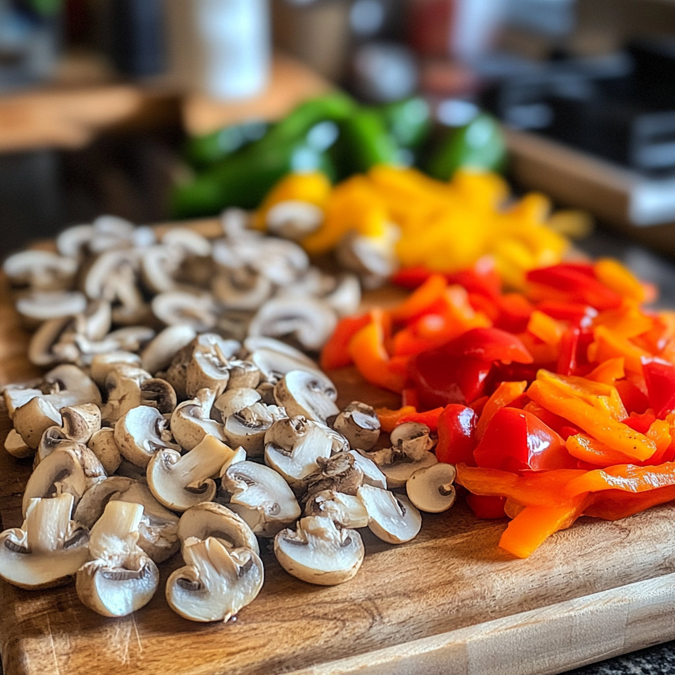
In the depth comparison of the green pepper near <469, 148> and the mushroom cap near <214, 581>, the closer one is the mushroom cap.
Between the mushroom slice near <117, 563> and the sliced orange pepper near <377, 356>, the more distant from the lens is the sliced orange pepper.
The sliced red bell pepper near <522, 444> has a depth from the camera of 52.0 cm.
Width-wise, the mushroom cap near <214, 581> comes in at 4.0 cm.
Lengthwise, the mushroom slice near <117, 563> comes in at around 4.5 cm.
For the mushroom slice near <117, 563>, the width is 3.0 cm.
